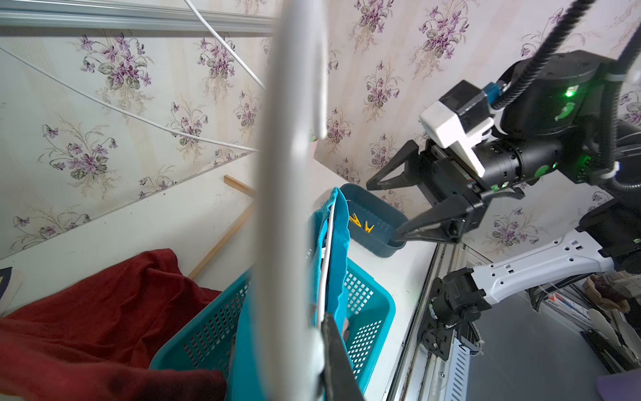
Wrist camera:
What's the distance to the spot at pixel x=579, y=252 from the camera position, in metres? Around 0.387 metres.
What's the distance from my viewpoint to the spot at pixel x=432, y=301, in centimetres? 57.5 centimetres, roughly.
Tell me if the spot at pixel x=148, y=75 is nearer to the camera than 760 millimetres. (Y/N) Y.
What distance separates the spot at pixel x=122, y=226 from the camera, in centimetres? It's about 52.9 centimetres away.
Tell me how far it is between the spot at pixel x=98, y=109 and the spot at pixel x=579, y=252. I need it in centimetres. That's roughly 94.2 centimetres.
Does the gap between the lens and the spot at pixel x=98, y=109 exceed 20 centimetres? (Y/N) Y.
